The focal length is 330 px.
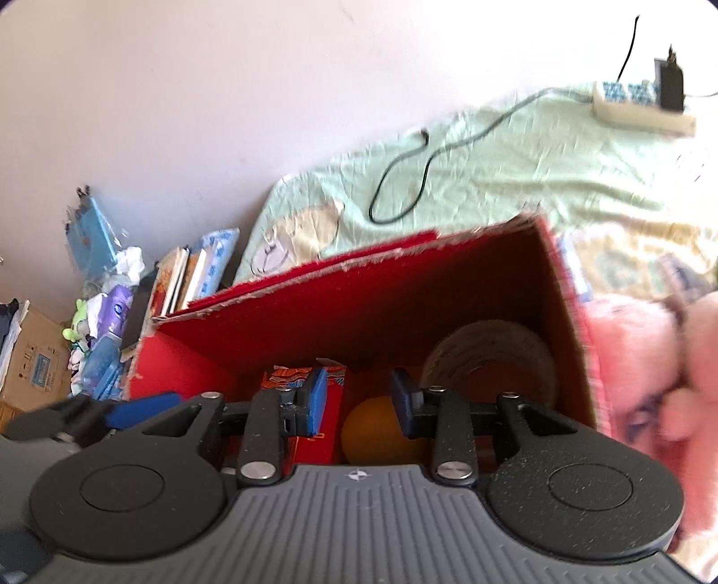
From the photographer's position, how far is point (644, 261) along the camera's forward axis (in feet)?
0.691

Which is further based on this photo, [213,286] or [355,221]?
[213,286]

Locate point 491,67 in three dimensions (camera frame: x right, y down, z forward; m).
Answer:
(0.203, -0.342, 0.399)

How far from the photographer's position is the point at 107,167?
0.567 m

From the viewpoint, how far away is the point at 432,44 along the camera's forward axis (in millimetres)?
387

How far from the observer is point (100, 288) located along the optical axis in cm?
70.1

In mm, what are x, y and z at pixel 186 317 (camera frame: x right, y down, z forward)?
(-130, 20, 228)

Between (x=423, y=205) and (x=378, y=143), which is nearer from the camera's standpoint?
(x=423, y=205)

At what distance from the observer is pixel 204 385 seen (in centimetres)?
28.4

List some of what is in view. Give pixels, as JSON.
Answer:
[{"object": "pink plush toy", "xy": [651, 369]}]

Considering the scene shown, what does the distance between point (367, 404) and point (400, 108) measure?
0.460 m

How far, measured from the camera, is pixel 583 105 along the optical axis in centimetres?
35.1

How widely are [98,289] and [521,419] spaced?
3.181 ft

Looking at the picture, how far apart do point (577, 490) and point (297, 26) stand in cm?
55.7

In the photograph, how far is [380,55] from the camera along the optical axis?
41.0 centimetres

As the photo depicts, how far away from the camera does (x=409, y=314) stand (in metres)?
0.205

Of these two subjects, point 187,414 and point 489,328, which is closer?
point 187,414

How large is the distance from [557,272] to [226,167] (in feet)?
2.039
